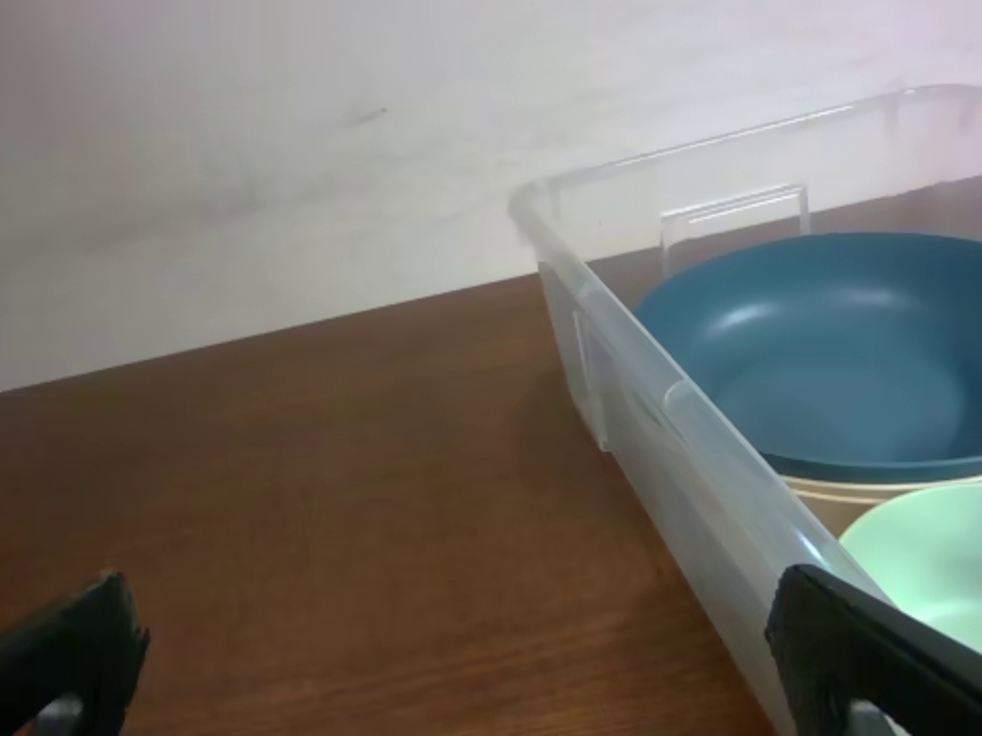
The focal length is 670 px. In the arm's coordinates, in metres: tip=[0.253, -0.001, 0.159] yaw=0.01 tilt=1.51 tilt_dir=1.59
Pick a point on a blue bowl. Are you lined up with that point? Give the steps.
Blue bowl: at (899, 354)
Going straight down, the gripper lands: below the image
Offset right in the image ≈ 0.211 m
Offset up in the image ≈ 0.246 m
Image right, in the arm's axes = (cos(yaw), sin(yaw)) = (cos(0.01), sin(0.01)) = (1.000, 0.010)
Image up, in the arm's axes = (-sin(yaw), cos(yaw)) = (-0.010, 1.000)
Move = offset right · image right + offset up · image up = 0.211 · (1.000, 0.010) + 0.246 · (-0.010, 1.000) = (0.209, 0.248) m
Target = tip + move = (0.253, -0.001) + (0.209, 0.248) = (0.462, 0.247) m
Distance to move = √(0.209² + 0.248²) = 0.324 m
Lined up (within 0.02 m)? 0.324 ≥ 0.02, so no
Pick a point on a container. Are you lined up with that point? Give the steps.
Container: at (966, 162)
Going straight down, the gripper lands: below the image
Offset right in the image ≈ 0.287 m
Offset up in the image ≈ 0.330 m
Image right, in the arm's axes = (cos(yaw), sin(yaw)) = (cos(0.01), sin(0.01)) = (1.000, 0.010)
Image up, in the arm's axes = (-sin(yaw), cos(yaw)) = (-0.010, 1.000)
Move = offset right · image right + offset up · image up = 0.287 · (1.000, 0.010) + 0.330 · (-0.010, 1.000) = (0.284, 0.333) m
Target = tip + move = (0.253, -0.001) + (0.284, 0.333) = (0.537, 0.332) m
Distance to move = √(0.284² + 0.333²) = 0.438 m
Lined up (within 0.02 m)? 0.438 ≥ 0.02, so no
